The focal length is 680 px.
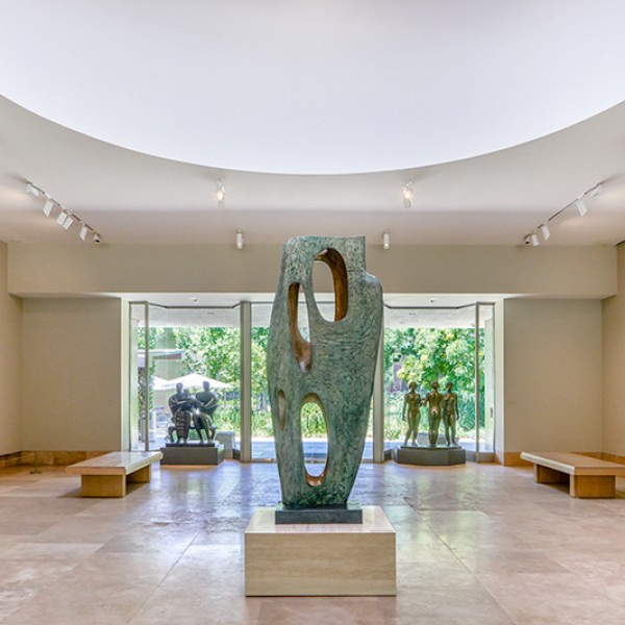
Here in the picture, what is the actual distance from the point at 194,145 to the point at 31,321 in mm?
5770

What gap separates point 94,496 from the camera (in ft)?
27.7

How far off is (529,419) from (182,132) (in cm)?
763

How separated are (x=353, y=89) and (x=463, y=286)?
469cm

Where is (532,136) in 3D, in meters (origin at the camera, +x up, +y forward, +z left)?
(1.83, 7.05, -2.29)

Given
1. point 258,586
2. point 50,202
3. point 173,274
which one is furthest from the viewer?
point 173,274

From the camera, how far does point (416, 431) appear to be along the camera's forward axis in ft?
39.7

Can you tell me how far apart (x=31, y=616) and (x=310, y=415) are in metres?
8.40

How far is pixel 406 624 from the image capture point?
409cm

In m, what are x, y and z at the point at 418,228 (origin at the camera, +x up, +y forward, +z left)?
(1.26, 10.22, -1.59)

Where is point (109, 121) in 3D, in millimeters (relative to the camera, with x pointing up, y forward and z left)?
(2013, 7141, 2134)

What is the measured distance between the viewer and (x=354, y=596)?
15.0 feet

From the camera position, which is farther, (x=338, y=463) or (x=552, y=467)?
(x=552, y=467)

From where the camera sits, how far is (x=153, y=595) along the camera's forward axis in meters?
4.68

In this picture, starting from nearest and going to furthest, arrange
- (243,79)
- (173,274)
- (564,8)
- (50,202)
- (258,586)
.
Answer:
(258,586) → (564,8) → (243,79) → (50,202) → (173,274)

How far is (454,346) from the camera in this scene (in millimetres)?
12828

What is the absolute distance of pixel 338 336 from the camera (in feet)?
16.6

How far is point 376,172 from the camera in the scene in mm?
7902

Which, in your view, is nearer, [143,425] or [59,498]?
[59,498]

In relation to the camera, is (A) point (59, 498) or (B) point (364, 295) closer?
(B) point (364, 295)

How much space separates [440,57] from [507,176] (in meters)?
1.82

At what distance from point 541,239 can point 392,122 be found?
13.6ft

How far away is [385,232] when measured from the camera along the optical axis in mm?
10266
